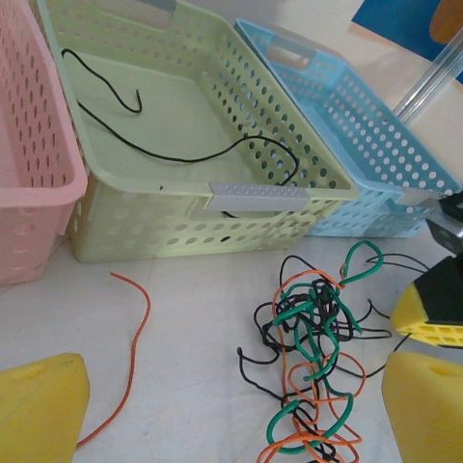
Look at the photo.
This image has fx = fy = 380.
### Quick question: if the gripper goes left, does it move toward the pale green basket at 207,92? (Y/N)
Y

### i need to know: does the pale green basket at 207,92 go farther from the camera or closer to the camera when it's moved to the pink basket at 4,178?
Closer

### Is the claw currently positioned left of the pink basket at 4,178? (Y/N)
N

